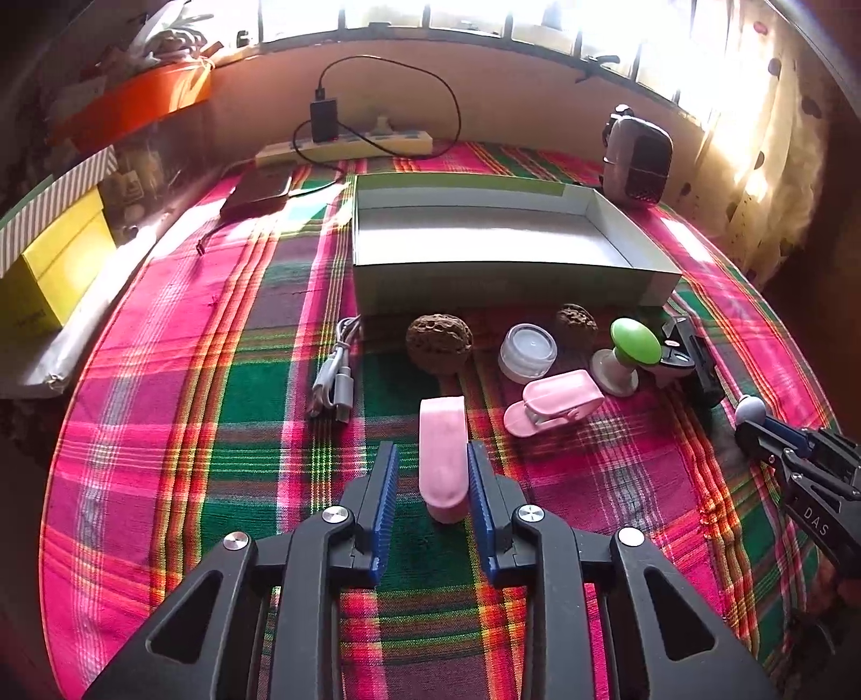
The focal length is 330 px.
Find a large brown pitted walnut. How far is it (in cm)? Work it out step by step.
Location: (439, 342)
Edges: (406, 344), (472, 344)
Size in pixels = 472 - 406 = 66 px
True size: about 3.0 cm
Depth = focal length * true size / size in pixels = 330 * 3.0 / 66 = 15.0 cm
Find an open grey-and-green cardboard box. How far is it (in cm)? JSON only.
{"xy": [506, 280], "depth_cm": 17.9}
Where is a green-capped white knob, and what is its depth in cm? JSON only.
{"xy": [627, 356], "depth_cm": 14.4}
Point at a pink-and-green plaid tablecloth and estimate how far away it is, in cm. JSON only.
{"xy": [216, 410], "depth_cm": 14.2}
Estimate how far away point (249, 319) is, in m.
0.181
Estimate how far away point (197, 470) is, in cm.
12.1
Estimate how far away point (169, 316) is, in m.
0.180
